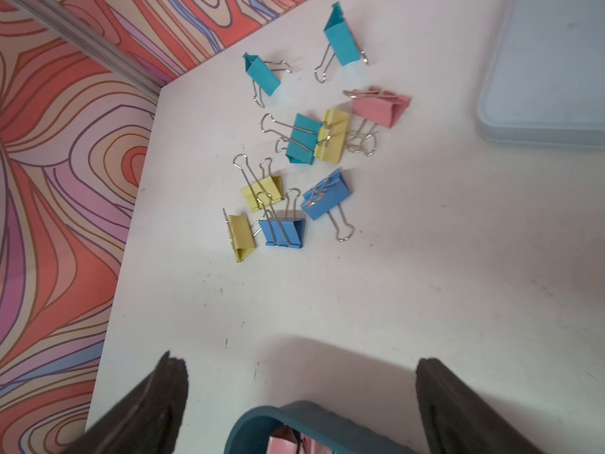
you need to point at the yellow clip at pixel (329,149) - up or down in your camera picture?
Answer: up
Which way must you shift to be aligned with the yellow clip at pixel (329,149): left or right?
Answer: right
In the image from the wrist camera, what shift lines the gripper up on the pink clip at pixel (380,105) (centimeters)?
Answer: 7.4 cm to the right / 7.6 cm up
From the tips of the fingers, how far forward along the approach axis is the pink clip at pixel (380,105) (centimeters)?
Answer: about 22.2 cm
distance from camera to the yellow clip at pixel (329,149) (centimeters)?
Answer: about 28.8 cm
